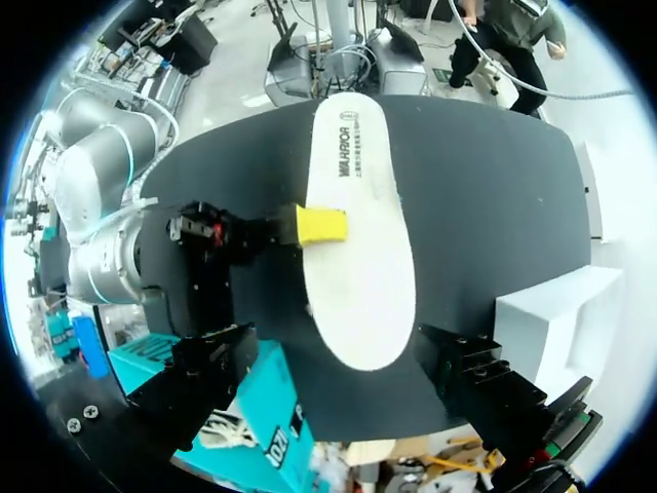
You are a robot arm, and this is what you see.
The range from the camera to the surface at (238, 308) is 34.9 centimetres.
Seen from the camera, the surface at (253, 384) lies at a depth of 22.2 centimetres.
The photo places the surface at (445, 354) at a depth of 7.0 centimetres.
In camera coordinates, the surface at (182, 184) has a depth of 35.8 centimetres.
